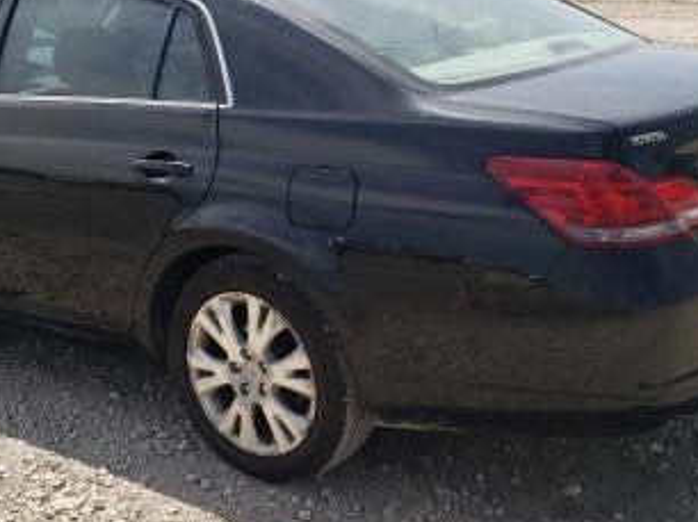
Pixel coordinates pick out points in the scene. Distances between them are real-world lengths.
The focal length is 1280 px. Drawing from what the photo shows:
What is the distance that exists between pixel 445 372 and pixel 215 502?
942 mm

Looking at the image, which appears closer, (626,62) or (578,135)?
(578,135)

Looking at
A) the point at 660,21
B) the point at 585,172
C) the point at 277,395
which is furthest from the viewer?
the point at 660,21

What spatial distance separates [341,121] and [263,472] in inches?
45.2

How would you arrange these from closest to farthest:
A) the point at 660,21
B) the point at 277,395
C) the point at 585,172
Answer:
the point at 585,172
the point at 277,395
the point at 660,21

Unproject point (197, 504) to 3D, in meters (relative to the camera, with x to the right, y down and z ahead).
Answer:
(-0.47, 0.76, 4.01)

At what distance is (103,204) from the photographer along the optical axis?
4.16 meters

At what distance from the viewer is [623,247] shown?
129 inches

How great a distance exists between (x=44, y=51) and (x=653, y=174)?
227cm

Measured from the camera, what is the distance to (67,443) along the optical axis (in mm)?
4461

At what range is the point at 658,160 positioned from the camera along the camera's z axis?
3374 millimetres

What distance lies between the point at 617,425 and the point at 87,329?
1.88 meters

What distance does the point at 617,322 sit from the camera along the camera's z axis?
330 centimetres

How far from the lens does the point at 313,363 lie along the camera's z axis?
376 centimetres

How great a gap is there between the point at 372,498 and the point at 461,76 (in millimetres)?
1318

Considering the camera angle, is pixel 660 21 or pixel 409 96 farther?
pixel 660 21

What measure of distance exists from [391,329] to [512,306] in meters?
0.37

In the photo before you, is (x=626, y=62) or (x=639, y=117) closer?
(x=639, y=117)

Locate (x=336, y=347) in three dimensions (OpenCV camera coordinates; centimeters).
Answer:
(-4, 25, 371)

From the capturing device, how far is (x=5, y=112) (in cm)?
451

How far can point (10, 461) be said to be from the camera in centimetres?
435

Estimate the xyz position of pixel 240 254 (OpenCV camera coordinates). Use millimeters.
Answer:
(-326, -21, 3856)

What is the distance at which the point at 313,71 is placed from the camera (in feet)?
12.3
